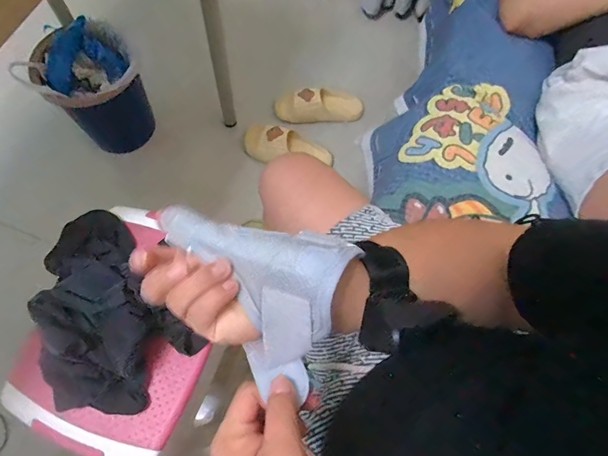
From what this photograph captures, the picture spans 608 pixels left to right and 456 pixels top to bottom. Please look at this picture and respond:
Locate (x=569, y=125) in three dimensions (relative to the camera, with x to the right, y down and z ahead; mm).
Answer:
(451, -177, 676)

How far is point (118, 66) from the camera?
0.925 meters

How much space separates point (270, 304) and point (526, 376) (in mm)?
223

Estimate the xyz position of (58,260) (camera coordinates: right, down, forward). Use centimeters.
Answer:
(-32.6, 4.2, 44.4)

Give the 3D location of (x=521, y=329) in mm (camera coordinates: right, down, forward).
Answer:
(176, 83, 319)

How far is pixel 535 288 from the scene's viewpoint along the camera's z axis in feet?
1.194

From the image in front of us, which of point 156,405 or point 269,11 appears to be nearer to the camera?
point 156,405

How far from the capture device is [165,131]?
4.182ft

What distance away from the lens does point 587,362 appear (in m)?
0.297

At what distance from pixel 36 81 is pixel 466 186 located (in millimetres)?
948

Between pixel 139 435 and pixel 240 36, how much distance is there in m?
1.613

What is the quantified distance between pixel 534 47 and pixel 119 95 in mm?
983

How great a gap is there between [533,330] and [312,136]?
0.994 meters

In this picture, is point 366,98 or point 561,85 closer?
point 561,85

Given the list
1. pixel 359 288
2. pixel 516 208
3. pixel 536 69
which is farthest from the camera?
pixel 536 69

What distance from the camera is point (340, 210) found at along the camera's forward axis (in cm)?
52.7

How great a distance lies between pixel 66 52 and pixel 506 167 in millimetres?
1021

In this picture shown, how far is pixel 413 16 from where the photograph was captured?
1.283 m

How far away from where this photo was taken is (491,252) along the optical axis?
327 millimetres

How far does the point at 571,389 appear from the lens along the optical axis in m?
0.301

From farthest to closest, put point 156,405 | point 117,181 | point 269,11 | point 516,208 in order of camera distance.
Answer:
point 269,11, point 117,181, point 516,208, point 156,405

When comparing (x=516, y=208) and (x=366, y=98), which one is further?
(x=366, y=98)

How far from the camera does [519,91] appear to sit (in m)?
0.772
